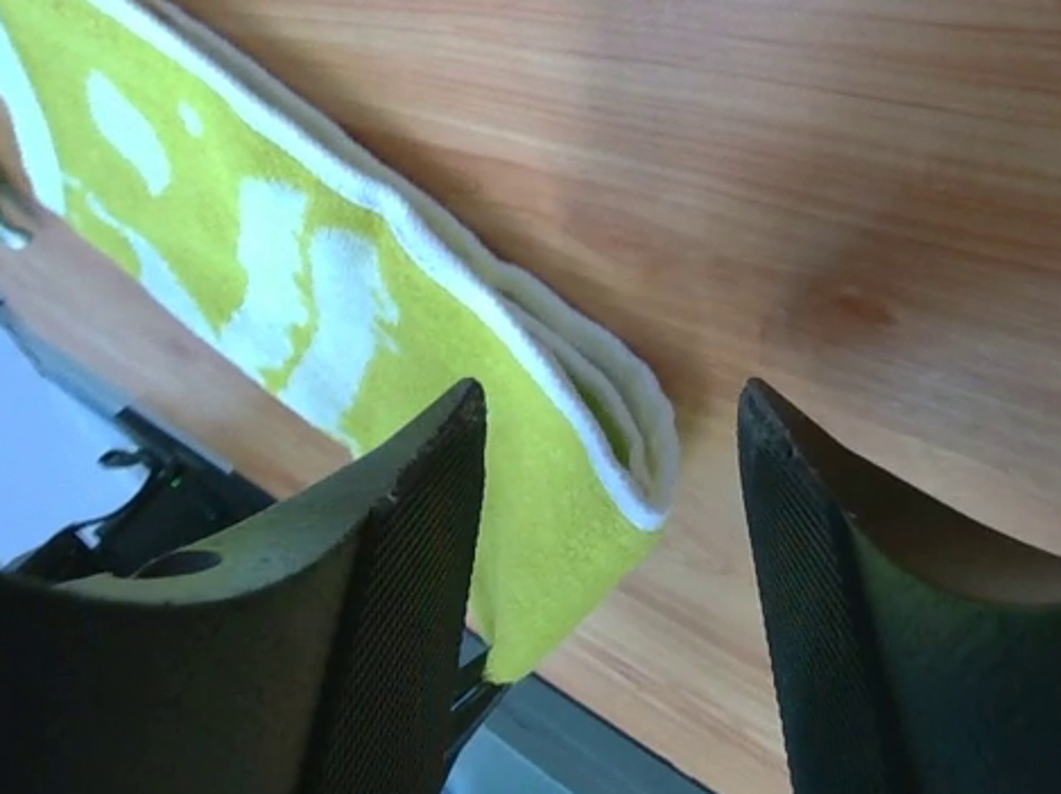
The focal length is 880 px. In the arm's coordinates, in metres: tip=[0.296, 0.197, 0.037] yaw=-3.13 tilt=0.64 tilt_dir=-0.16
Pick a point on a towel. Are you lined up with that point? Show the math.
Towel: at (299, 256)
Going straight down, the gripper lands at: (686, 322)
Offset right in the image: about -0.101 m
Offset up in the image: about -0.026 m (measured in the arm's xy plane; from this camera angle, the point appears above the landing spot)
Image right, in the arm's axes = (cos(yaw), sin(yaw)) = (cos(-3.13), sin(-3.13)) = (-1.000, -0.012)
Image up, in the arm's axes = (-sin(yaw), cos(yaw)) = (0.012, -1.000)
Move = offset right * image right + offset up * image up = -0.101 * (-1.000, -0.012) + (-0.026) * (0.012, -1.000) = (0.101, 0.027) m
New position = tip + move = (0.296, 0.197) + (0.101, 0.027) = (0.397, 0.224) m
Distance to move = sqrt(0.101^2 + 0.027^2) = 0.105 m
Lined up (within 0.02 m)? 0.105 >= 0.02, so no
